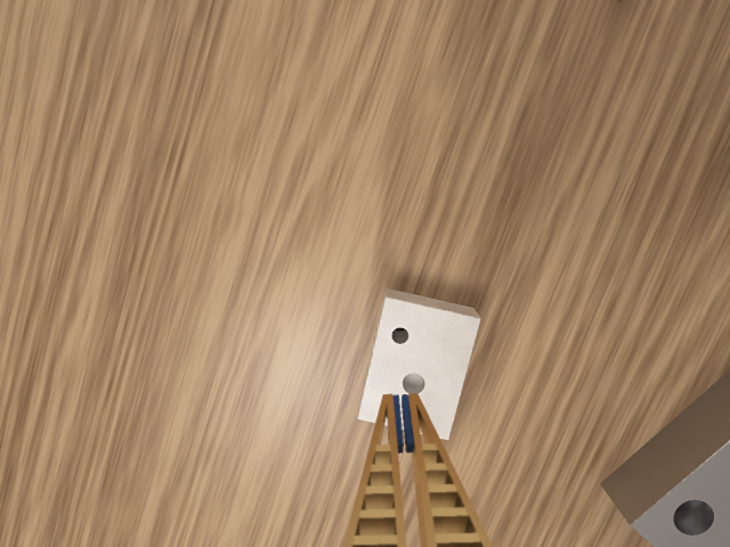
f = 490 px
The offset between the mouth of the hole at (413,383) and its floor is 0.01 metres.
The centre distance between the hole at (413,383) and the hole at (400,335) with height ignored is 0.03 metres.
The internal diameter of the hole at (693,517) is 0.02 metres.
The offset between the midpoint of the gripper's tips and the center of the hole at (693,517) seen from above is 0.21 metres.
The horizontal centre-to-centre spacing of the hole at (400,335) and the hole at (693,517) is 0.20 metres.
